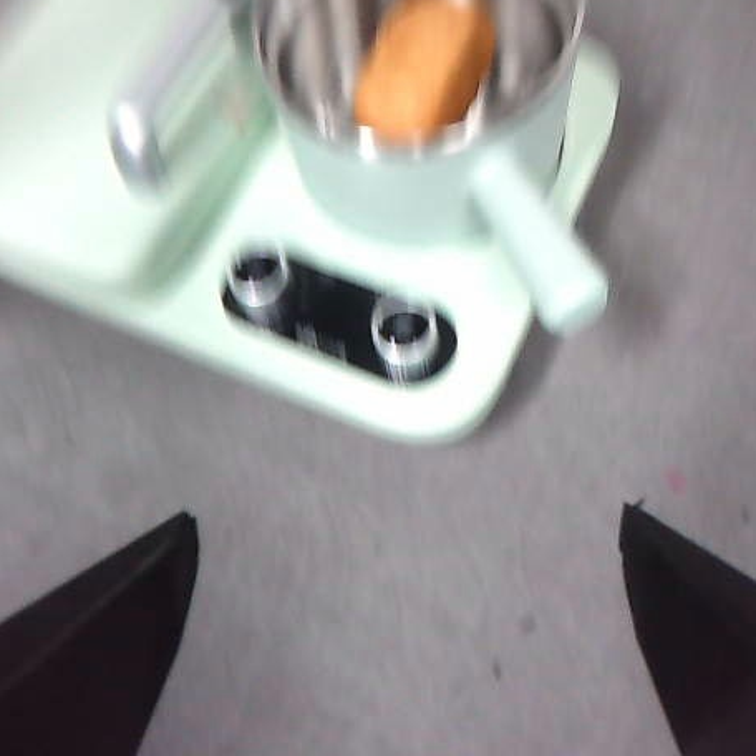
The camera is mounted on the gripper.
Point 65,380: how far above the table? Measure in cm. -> 0.0 centimeters
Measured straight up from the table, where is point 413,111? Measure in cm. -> 13.1 centimeters
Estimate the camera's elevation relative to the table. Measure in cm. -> 39.8 centimeters
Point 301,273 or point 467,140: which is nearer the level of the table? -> point 301,273
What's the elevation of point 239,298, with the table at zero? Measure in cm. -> 6.5 centimeters
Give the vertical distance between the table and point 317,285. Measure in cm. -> 5.6 centimeters
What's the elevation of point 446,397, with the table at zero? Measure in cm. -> 5.3 centimeters
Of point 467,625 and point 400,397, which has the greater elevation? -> point 400,397
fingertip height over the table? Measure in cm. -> 27.4 centimeters
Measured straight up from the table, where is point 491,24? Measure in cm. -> 12.5 centimeters
